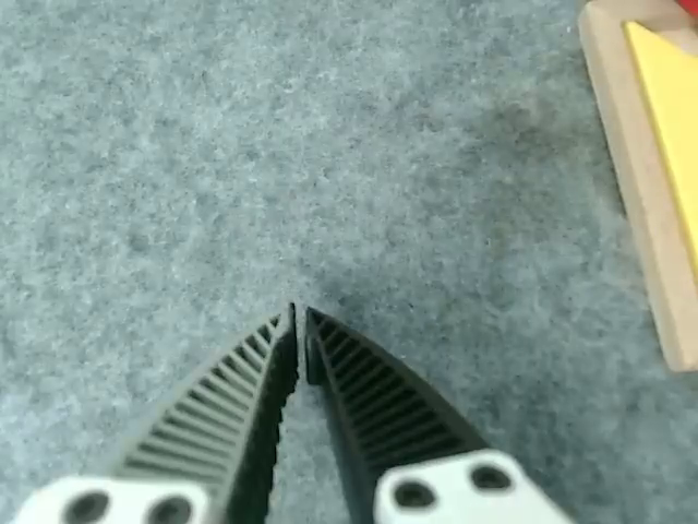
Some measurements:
Please give distance of the surface at (310,399) from the surface at (278,290). In inches, please. Leave out the unit. 1.3
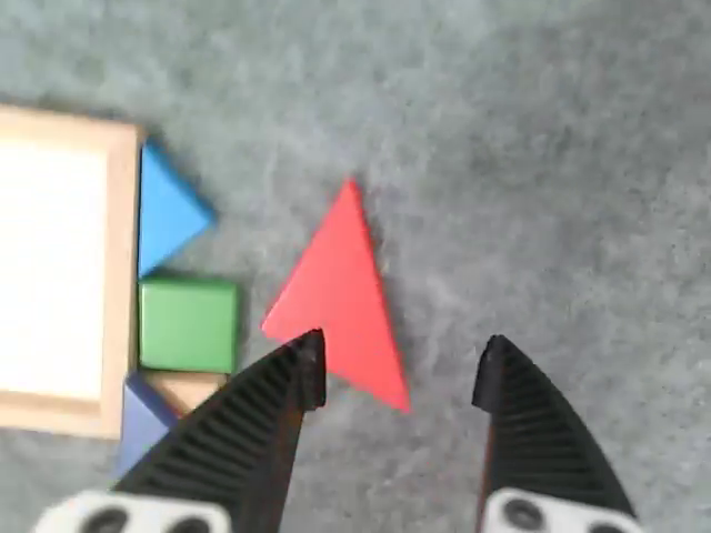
Please give distance of the surface at (378,422) from the surface at (44,180). In inches, please. Leave out the unit. 6.3
